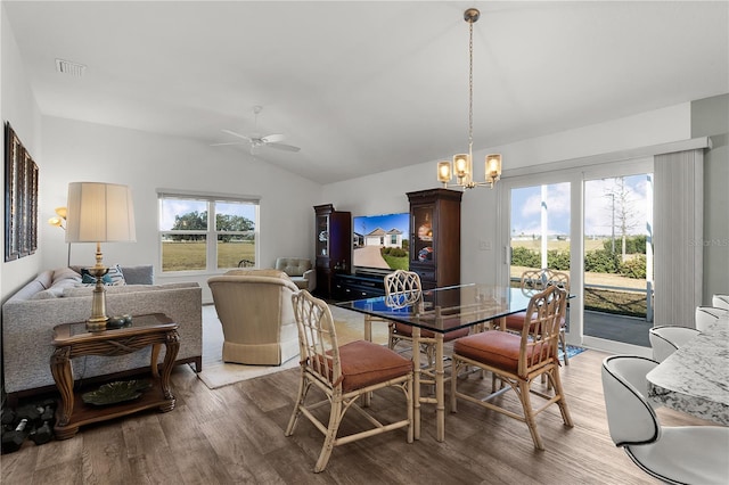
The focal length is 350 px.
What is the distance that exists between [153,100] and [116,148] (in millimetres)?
1597

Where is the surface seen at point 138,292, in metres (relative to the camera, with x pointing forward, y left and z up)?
(2.86, 1.85, -0.41)

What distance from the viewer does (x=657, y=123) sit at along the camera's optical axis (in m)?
3.35

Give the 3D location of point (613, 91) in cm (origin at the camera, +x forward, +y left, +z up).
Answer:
(320, -227, 138)

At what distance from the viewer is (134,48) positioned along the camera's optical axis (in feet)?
10.8

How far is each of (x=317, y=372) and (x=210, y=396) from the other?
45.6 inches

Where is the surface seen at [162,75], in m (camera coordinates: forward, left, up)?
(3.82, 2.21, 1.82)

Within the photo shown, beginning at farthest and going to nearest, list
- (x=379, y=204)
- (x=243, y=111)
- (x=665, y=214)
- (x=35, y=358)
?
(x=379, y=204) → (x=243, y=111) → (x=665, y=214) → (x=35, y=358)

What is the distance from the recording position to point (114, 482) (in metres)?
1.73

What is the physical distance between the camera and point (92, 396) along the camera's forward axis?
7.80 feet

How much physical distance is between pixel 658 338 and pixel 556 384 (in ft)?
2.49

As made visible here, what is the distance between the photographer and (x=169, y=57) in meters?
3.45

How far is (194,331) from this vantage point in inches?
121

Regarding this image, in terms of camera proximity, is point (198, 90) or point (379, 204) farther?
point (379, 204)

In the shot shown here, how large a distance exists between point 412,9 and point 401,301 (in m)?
2.23

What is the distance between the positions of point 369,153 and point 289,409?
4161 millimetres

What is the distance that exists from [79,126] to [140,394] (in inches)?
188

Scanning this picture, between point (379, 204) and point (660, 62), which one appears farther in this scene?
point (379, 204)

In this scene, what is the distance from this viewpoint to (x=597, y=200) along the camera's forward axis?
3865 mm

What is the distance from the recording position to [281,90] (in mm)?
4055

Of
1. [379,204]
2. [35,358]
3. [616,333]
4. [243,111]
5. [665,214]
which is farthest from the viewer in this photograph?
[379,204]

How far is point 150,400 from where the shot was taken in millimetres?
2432

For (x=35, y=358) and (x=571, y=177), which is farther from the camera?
(x=571, y=177)
